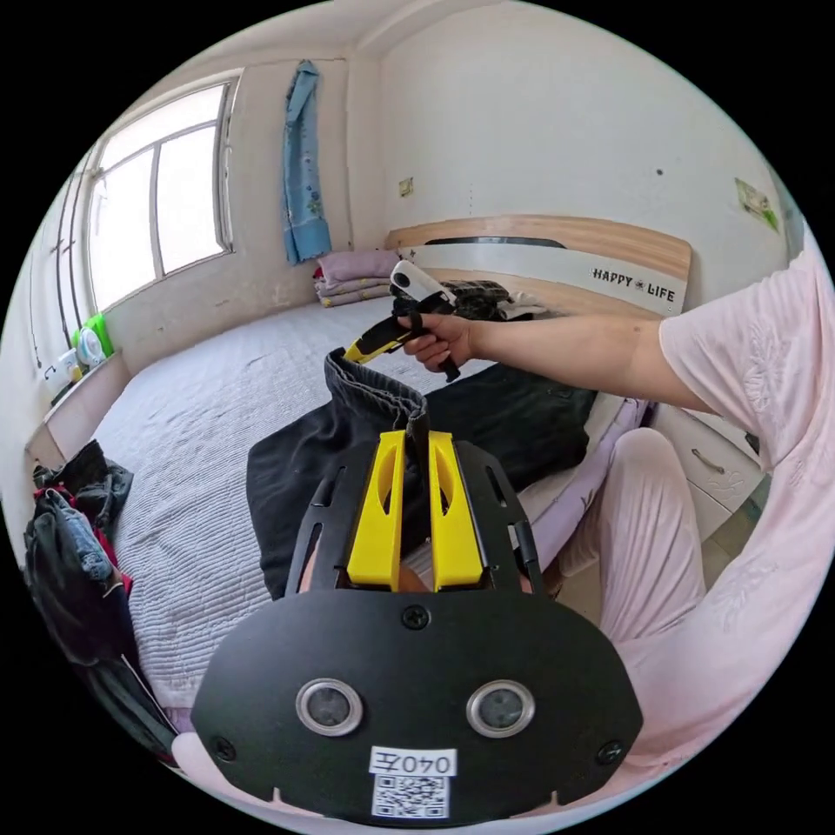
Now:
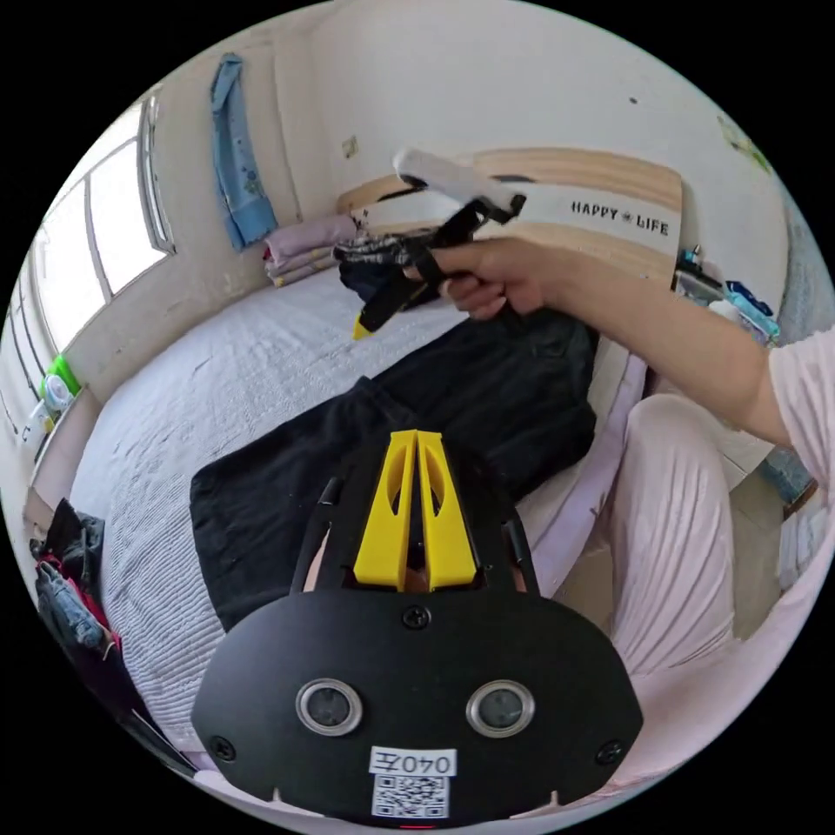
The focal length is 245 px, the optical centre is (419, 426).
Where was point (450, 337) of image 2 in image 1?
[485, 374]
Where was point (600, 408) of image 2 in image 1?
[593, 434]
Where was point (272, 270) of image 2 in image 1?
[322, 290]
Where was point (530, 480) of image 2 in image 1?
[541, 470]
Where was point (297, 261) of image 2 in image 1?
[347, 286]
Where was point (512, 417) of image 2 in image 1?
[531, 431]
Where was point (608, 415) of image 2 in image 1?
[599, 440]
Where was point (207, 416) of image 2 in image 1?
[270, 402]
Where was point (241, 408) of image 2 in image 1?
[307, 401]
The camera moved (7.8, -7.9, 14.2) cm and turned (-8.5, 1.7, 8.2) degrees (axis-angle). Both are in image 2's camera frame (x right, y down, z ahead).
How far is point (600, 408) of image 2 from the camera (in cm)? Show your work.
Same point in image 1: (593, 434)
Lens distortion: too large to triangulate
Depth by eye ≈ 36.5 cm
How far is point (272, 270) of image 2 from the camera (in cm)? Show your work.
Same point in image 1: (322, 290)
Lens distortion: too large to triangulate
Depth by eye ≈ 144.7 cm
